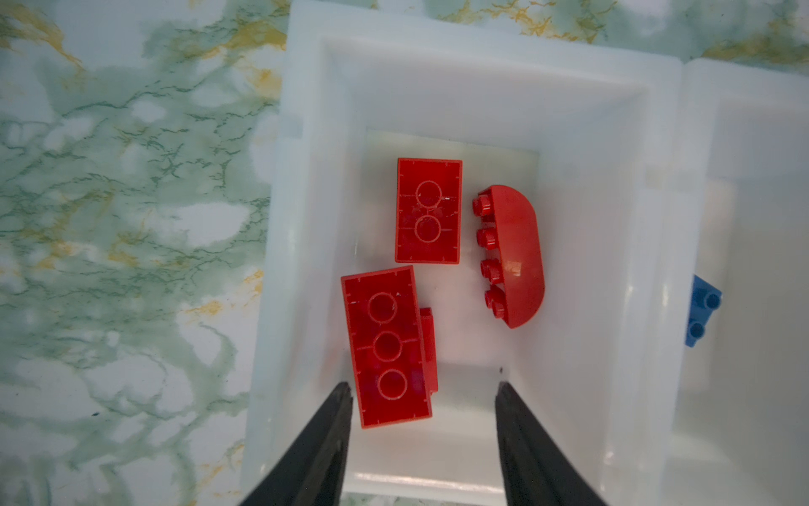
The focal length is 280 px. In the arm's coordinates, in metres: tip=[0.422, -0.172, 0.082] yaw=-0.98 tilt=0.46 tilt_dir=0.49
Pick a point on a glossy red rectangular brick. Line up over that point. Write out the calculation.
Glossy red rectangular brick: at (388, 346)
Where the gripper would land: (415, 356)
Error right in the image ≈ -0.012 m
Error up in the image ≈ 0.003 m
Image right, in the arm's axes = (cos(yaw), sin(yaw)) = (cos(-0.98), sin(-0.98)) = (0.557, -0.830)
Image up, in the arm's axes = (-sin(yaw), cos(yaw)) = (0.830, 0.557)
Move = error right × image right + error up × image up = -0.012 × (0.557, -0.830) + 0.003 × (0.830, 0.557) = (-0.004, 0.012) m
Target = tip + move = (0.422, -0.172) + (-0.004, 0.012) = (0.418, -0.160) m
Distance to move = √((-0.004)² + 0.012²) = 0.013 m
Already lined up (within 0.02 m)? 0.013 < 0.02, so yes
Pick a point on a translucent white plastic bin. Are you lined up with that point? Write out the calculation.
Translucent white plastic bin: at (481, 87)
Where the gripper would land: (415, 356)
Error right in the image ≈ 0.021 m
Error up in the image ≈ 0.096 m
Image right, in the arm's axes = (cos(yaw), sin(yaw)) = (cos(-0.98), sin(-0.98)) = (0.557, -0.830)
Image up, in the arm's axes = (-sin(yaw), cos(yaw)) = (0.830, 0.557)
Move = error right × image right + error up × image up = 0.021 × (0.557, -0.830) + 0.096 × (0.830, 0.557) = (0.091, 0.036) m
Target = tip + move = (0.422, -0.172) + (0.091, 0.036) = (0.513, -0.136) m
Distance to move = √(0.091² + 0.036²) = 0.098 m
Lined up (within 0.02 m)? 0.098 ≥ 0.02, so no
